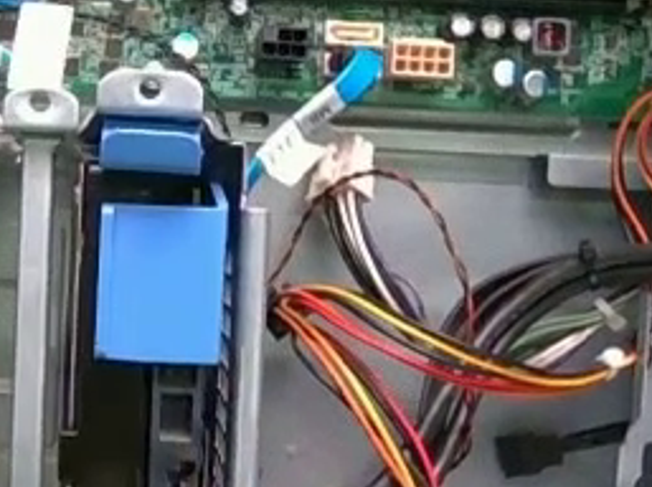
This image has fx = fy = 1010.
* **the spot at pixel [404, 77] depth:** 31 cm.
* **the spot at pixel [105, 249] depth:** 16 cm.
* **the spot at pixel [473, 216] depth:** 33 cm.
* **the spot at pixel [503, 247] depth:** 33 cm.
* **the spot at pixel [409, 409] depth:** 30 cm.
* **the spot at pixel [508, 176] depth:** 33 cm.
